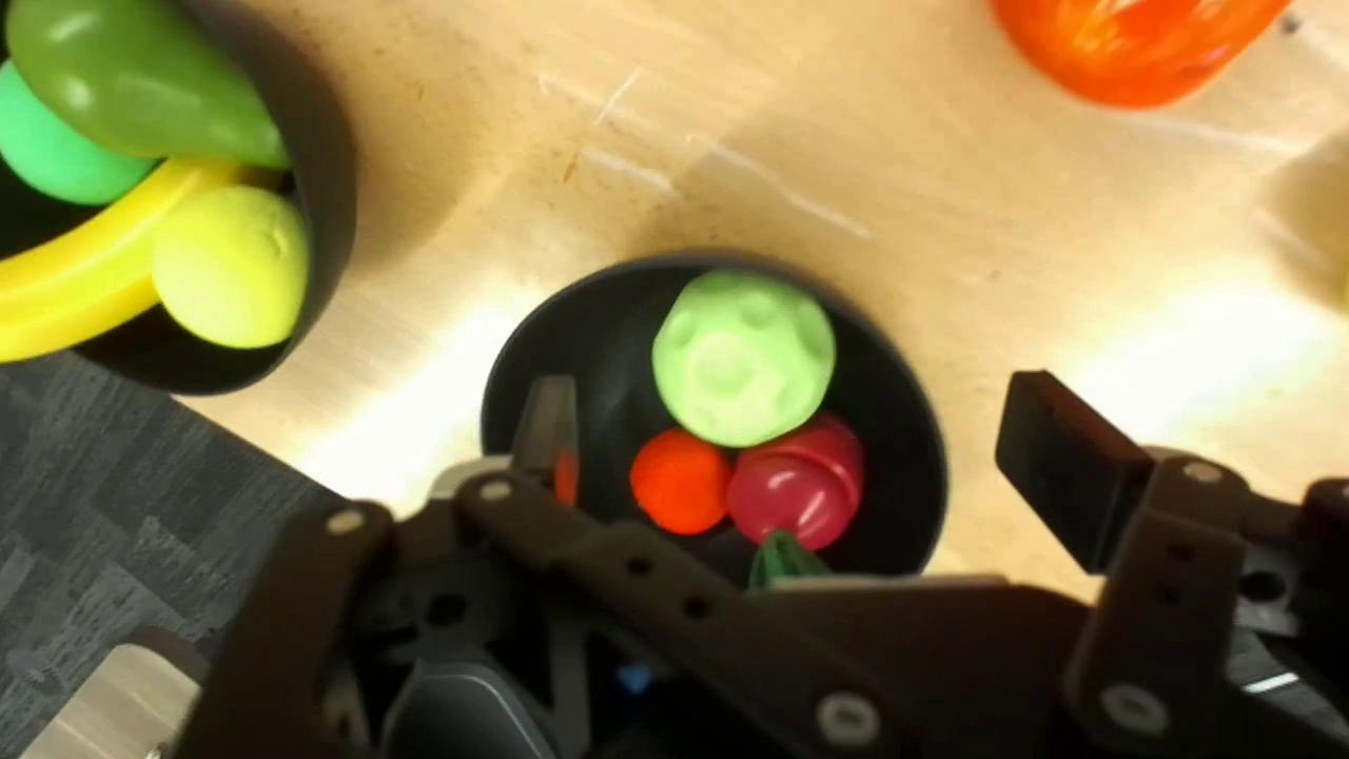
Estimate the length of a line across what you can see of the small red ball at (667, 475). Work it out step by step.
Physical size ~ 4.2 cm
Edges: (635, 459), (727, 507)
Size in the image = sqrt((727 - 635)**2 + (507 - 459)**2) = 104 px
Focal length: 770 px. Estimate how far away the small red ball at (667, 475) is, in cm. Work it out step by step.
Distance from the camera = focal length * physical size / size in the image = 770 * 4.2 / 104 = 31.1 cm
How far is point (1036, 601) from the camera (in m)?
0.090
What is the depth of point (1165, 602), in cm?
8.2
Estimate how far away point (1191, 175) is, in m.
0.253
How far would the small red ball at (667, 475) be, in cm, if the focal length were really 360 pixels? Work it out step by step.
Distance from the camera = focal length * physical size / size in the image = 360 * 4.2 / 104 = 14.5 cm
